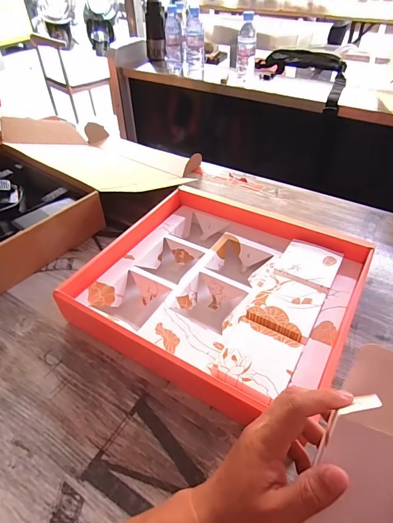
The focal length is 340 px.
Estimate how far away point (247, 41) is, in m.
1.016
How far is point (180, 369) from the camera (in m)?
0.503
